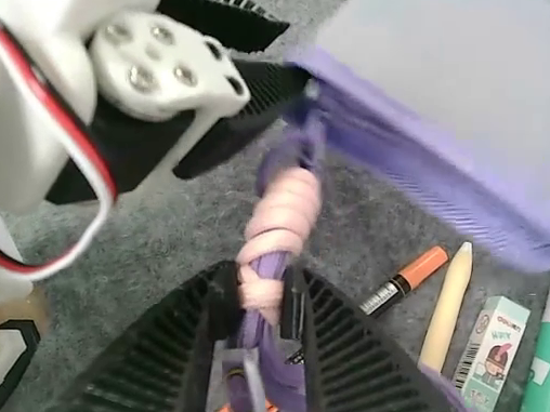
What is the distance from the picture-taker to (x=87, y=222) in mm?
243

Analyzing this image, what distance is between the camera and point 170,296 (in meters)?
0.11

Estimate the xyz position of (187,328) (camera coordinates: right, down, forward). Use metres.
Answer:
(-0.019, 0.026, 0.106)

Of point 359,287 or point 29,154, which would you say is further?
point 359,287

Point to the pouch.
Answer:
(478, 81)

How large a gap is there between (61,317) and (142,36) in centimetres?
17.3

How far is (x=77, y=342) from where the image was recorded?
228mm

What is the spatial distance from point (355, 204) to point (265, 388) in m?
0.14

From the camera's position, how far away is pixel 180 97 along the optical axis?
9.7 cm

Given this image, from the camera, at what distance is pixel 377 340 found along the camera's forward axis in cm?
10.0

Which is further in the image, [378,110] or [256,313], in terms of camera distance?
[378,110]

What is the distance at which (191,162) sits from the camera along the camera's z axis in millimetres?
123

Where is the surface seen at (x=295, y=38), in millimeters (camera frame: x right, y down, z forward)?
(12, -97, 280)

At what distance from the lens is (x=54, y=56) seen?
84 mm

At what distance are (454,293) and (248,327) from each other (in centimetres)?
15.0

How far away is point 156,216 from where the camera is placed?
0.25 metres

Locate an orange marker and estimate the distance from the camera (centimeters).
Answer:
[405, 281], 23.6 centimeters

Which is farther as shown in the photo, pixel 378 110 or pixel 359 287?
pixel 359 287

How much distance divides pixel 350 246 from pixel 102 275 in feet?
0.40
